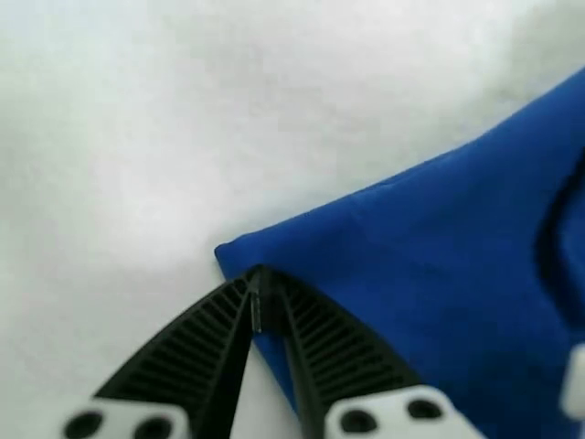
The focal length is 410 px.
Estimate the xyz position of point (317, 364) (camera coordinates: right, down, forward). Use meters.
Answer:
(0.006, 0.031, 0.090)

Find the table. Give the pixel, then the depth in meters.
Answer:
(184,110), 0.141 meters

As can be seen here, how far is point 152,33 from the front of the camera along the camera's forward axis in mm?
140

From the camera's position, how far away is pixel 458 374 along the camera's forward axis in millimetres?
139

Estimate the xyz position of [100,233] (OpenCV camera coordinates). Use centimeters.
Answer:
(-6.7, 0.4, 14.5)

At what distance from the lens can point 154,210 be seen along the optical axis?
14.4 centimetres

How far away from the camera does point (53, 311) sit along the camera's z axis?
14.8 centimetres

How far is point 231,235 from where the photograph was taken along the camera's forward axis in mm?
142

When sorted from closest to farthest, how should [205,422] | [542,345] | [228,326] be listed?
[205,422], [228,326], [542,345]

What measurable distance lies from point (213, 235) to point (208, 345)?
0.053 metres

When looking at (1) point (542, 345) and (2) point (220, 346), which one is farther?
(1) point (542, 345)

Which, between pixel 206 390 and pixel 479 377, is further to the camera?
pixel 479 377

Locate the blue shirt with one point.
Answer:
(439, 275)

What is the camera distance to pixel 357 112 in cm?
13.6

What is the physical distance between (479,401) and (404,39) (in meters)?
0.122

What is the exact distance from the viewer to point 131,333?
147 millimetres

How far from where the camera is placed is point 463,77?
0.133 meters

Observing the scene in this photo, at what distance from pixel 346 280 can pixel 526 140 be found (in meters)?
0.068
